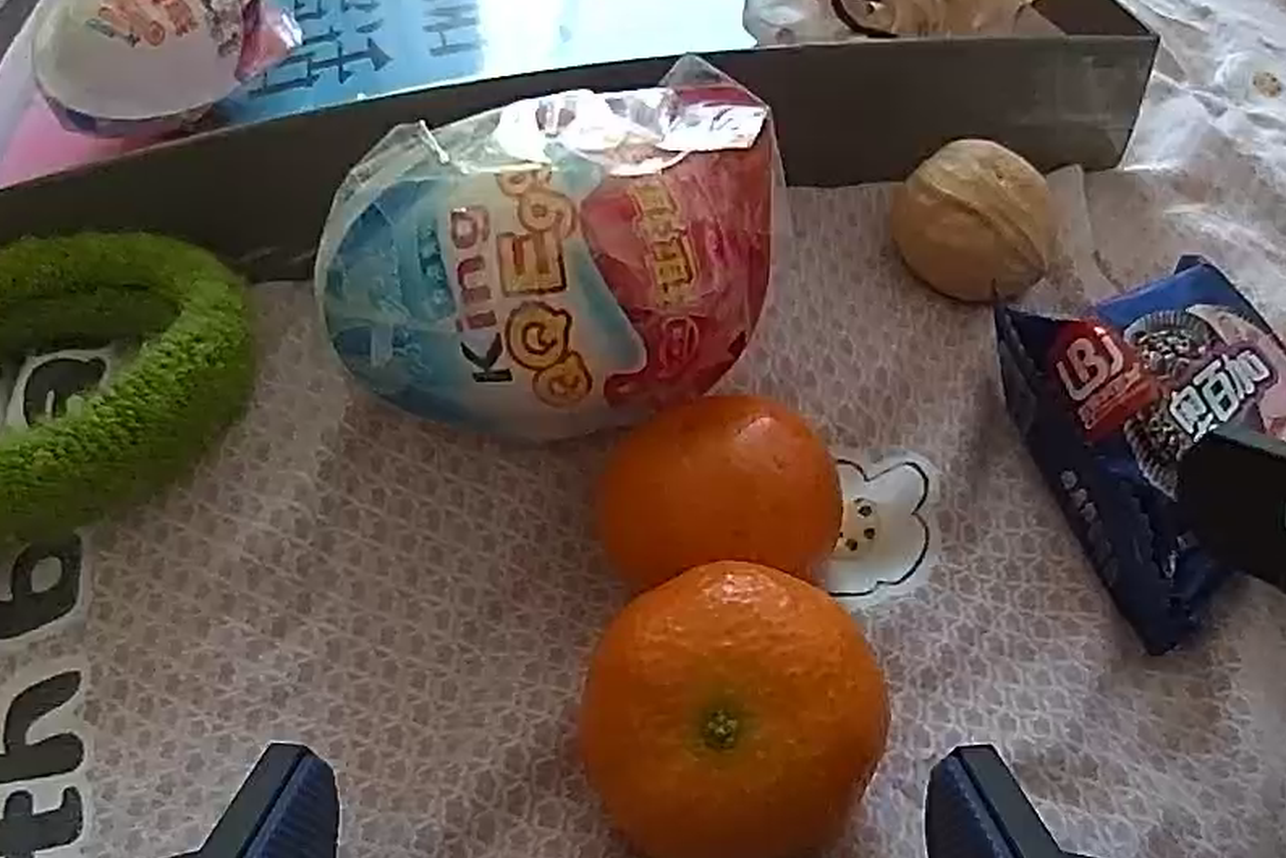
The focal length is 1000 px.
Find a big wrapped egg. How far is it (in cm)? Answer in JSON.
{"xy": [554, 269], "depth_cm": 13.6}
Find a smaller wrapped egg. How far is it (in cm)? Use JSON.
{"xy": [160, 29], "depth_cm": 18.9}
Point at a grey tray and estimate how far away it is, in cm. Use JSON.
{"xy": [982, 99], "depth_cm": 20.7}
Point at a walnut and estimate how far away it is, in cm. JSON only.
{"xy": [977, 220], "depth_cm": 17.9}
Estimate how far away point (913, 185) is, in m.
0.186
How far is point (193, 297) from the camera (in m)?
0.160
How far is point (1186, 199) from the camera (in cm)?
22.3
